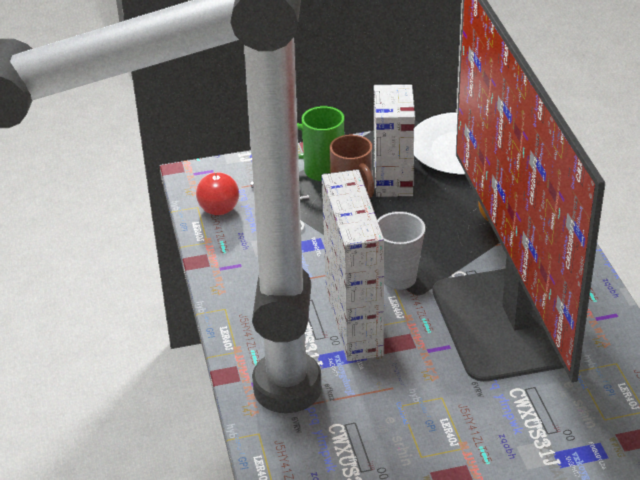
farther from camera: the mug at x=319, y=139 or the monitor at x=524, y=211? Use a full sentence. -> Of the mug at x=319, y=139 and the monitor at x=524, y=211, the one sitting further away is the mug.
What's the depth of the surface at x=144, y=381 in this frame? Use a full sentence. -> Looking through the camera, the surface at x=144, y=381 is about 9.4 ft away.
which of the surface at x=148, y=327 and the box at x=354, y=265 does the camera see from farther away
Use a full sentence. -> Comparing the box at x=354, y=265 and the surface at x=148, y=327, the more distant object is the surface at x=148, y=327.
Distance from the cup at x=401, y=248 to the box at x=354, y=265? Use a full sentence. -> The box at x=354, y=265 and the cup at x=401, y=248 sit about 0.6 ft from each other.
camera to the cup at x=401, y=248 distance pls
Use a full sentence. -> The cup at x=401, y=248 is at a depth of 6.2 ft.
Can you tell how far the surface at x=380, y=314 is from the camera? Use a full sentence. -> The surface at x=380, y=314 is at a depth of 5.9 ft.
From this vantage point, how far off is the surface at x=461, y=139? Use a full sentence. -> Seen from the camera, the surface at x=461, y=139 lies at a depth of 6.4 ft.
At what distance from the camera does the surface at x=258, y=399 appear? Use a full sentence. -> The range from the camera to the surface at x=258, y=399 is 5.8 ft.
